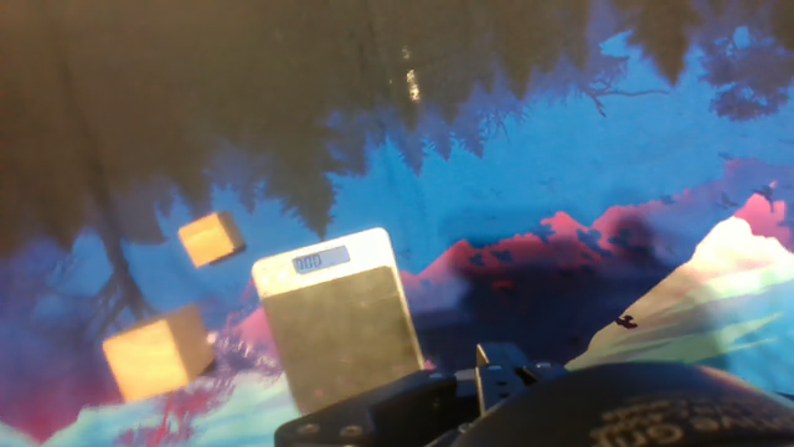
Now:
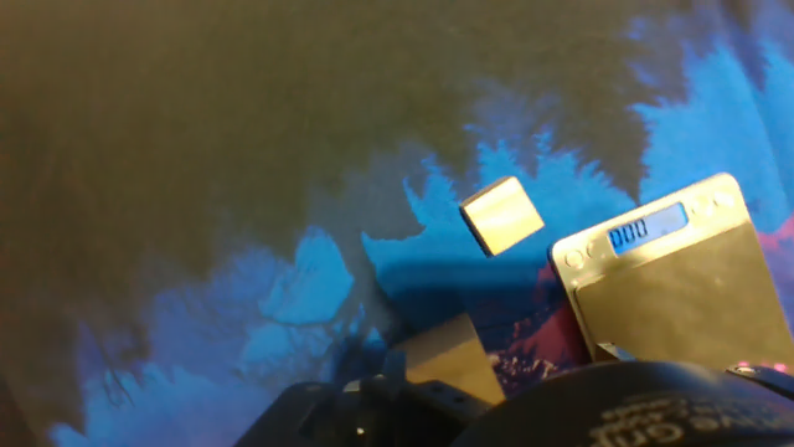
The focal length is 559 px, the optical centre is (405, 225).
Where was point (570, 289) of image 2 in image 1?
[262, 296]
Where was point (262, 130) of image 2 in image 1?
[56, 154]
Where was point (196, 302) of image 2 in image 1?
[1, 270]
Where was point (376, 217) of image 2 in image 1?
[133, 227]
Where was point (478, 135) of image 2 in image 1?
[211, 179]
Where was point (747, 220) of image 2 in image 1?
[391, 262]
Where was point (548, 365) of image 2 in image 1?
[249, 347]
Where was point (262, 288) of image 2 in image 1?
[47, 267]
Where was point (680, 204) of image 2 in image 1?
[344, 247]
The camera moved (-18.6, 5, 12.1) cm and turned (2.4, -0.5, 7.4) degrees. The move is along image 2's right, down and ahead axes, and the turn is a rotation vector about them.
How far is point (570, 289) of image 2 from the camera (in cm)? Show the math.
Match in image 1: (262, 296)
Lens distortion: small
Without the rotation = (262, 296) rotated by (-2.4, 0.5, -7.4) degrees = (278, 337)
Shift in x = 278 − 570 = -292 px
Pixels from centre = 278 − 405 = -127 px
Depth = (focal length × move right − pixels from centre × move ahead) / shift = (559 × (-18.6) − (-127) × 12.1) / (-292) = (-10397.4 − (-1536.7)) / (-292) = -8860.7 / (-292) = 30.3 cm
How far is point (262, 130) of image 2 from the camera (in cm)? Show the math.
Match in image 1: (56, 154)
Lens distortion: small
Without the rotation = (56, 154) rotated by (-2.4, 0.5, -7.4) degrees = (59, 223)
Shift in x = 59 − 262 = -203 px
Pixels from centre = 59 − 405 = -346 px
Depth = (focal length × move right − pixels from centre × move ahead) / shift = (559 × (-18.6) − (-346) × 12.1) / (-203) = (-10397.4 − (-4186.6)) / (-203) = -6210.8 / (-203) = 30.6 cm
